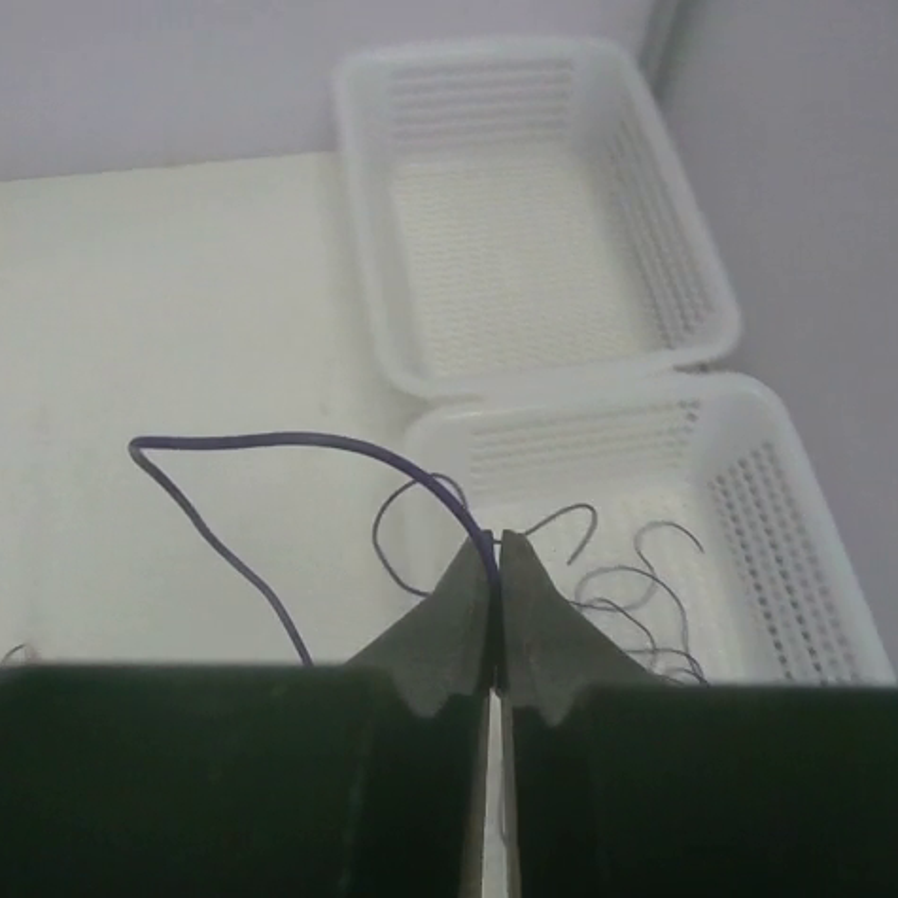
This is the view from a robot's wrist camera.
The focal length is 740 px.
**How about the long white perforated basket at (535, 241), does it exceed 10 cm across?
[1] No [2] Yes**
2

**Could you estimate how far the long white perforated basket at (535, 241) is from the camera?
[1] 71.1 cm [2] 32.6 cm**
1

